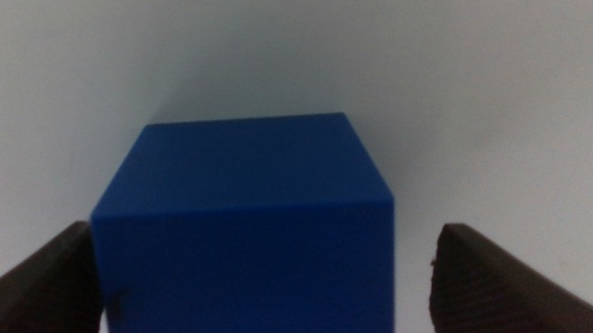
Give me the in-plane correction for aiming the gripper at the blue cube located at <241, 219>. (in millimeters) left by 6, up by 23
